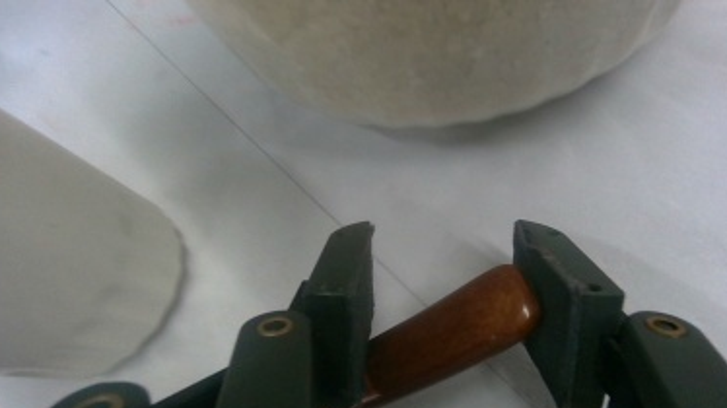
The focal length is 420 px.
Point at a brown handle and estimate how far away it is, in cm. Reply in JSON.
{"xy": [483, 319], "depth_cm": 8.2}
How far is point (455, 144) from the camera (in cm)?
13.8
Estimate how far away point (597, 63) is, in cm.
10.7
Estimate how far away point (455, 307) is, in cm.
8.5
